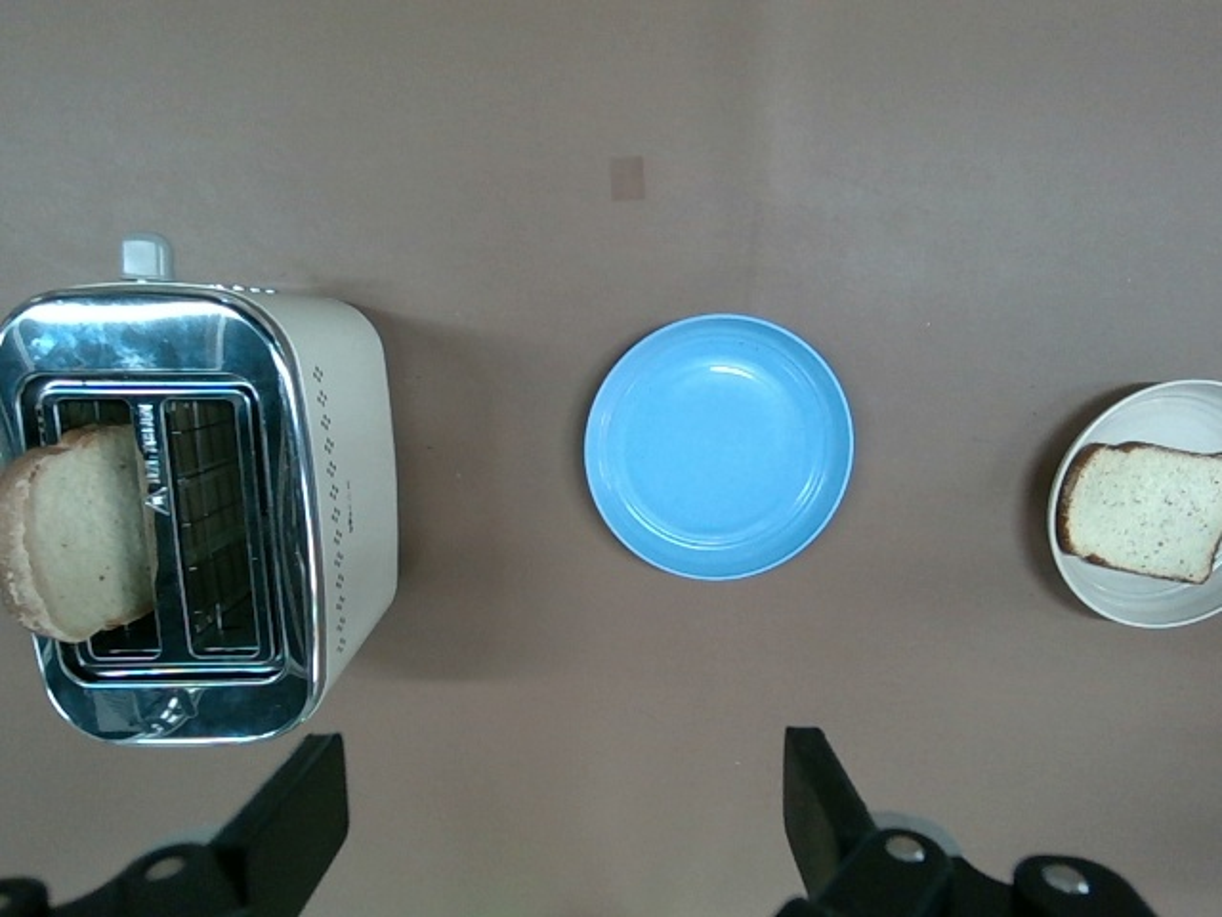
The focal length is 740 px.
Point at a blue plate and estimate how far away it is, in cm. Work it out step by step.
Pixel: (718, 430)
Endpoints: (585, 447), (852, 447)
Size in the image = 852 - 585 = 267 px
True size ≈ 20.0 cm
Depth = focal length × true size / size in the image = 740 × 20.0 / 267 = 55.4 cm
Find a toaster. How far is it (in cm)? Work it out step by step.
Pixel: (252, 396)
Endpoints: (191, 285), (208, 741)
Size in the image = √((208 - 191)² + (741 - 285)²) = 456 px
True size ≈ 24.5 cm
Depth = focal length × true size / size in the image = 740 × 24.5 / 456 = 39.8 cm
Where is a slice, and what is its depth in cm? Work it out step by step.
Pixel: (1138, 505)
Endpoints: (1131, 571), (1151, 445)
Size in the image = √((1151 - 1131)² + (571 - 445)²) = 128 px
True size ≈ 10.0 cm
Depth = focal length × true size / size in the image = 740 × 10.0 / 128 = 57.8 cm
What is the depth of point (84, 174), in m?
0.512
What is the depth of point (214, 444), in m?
0.404
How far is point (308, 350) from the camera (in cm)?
39.5
